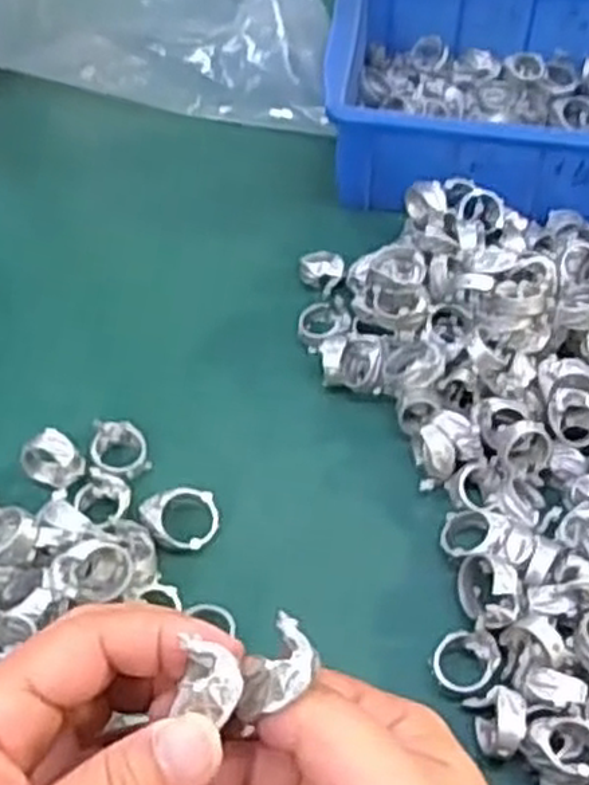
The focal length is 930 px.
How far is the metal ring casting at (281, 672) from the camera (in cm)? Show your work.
Edge pixels: (305, 634), (239, 726)
Physical size ≈ 3.0 cm
Size in the image = √((305 − 239)² + (726 − 634)²) = 113 px
Depth = focal length × physical size / size in the image = 930 × 3.0 / 113 = 24.7 cm
